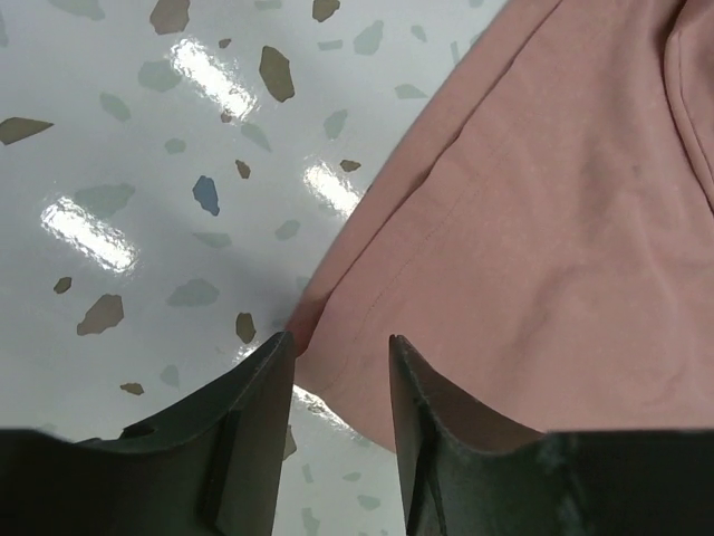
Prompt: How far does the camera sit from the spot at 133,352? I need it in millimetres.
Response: The spot at 133,352 sits about 176 millimetres away.

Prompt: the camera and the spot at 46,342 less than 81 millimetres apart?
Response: nope

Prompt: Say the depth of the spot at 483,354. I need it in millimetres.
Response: Maybe 227 millimetres.

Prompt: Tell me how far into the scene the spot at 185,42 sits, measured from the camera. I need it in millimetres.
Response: 162 millimetres from the camera.

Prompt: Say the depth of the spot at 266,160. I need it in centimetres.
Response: Depth: 17.8 centimetres.

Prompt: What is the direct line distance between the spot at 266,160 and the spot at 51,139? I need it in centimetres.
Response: They're about 7.6 centimetres apart.

